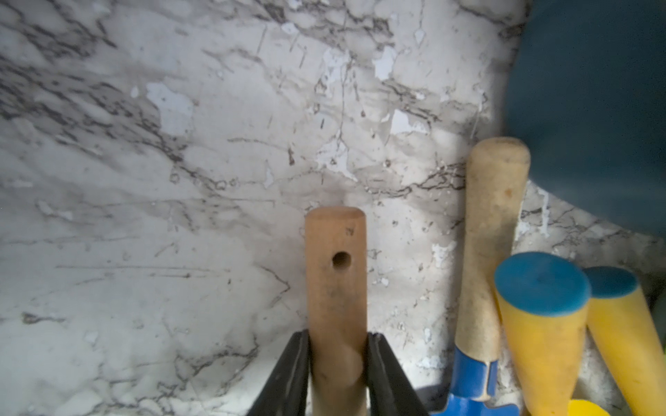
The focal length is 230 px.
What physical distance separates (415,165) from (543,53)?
66 mm

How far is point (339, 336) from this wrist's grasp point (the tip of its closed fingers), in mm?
21

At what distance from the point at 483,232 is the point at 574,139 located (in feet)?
0.146

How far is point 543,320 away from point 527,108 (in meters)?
0.082

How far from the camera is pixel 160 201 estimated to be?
84 millimetres

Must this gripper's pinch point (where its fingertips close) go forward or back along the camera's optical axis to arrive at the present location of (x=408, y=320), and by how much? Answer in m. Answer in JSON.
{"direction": "forward", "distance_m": 0.020}

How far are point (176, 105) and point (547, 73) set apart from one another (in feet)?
0.471

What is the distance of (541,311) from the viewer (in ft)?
0.252

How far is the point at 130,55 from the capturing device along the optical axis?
7.8cm

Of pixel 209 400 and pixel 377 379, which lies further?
pixel 209 400

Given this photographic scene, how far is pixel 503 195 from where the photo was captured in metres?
0.097

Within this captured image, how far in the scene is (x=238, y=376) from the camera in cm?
9.8

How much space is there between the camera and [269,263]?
0.096m

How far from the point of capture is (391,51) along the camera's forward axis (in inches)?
3.86

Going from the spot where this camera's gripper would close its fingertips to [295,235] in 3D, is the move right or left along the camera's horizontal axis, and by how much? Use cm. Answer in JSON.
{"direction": "left", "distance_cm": 1.7}

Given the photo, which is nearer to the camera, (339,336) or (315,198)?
(339,336)

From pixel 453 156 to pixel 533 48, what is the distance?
0.053 meters

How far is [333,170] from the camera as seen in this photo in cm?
9.8

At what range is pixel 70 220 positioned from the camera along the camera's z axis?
7.9 cm

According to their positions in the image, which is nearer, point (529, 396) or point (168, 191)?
point (168, 191)

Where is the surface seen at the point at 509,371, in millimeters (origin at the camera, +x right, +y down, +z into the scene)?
(102, 88, 137)

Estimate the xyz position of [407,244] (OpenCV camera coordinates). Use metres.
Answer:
(0.034, 0.014, 0.110)

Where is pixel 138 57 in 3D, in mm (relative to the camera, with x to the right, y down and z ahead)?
(-66, -49, 78)

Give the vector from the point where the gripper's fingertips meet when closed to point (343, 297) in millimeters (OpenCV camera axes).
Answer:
(3, -25, -20)

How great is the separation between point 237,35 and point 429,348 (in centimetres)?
15.5
